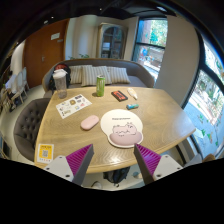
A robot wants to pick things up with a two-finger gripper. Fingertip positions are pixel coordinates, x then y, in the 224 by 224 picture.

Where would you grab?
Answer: [[126, 104], [129, 111]]

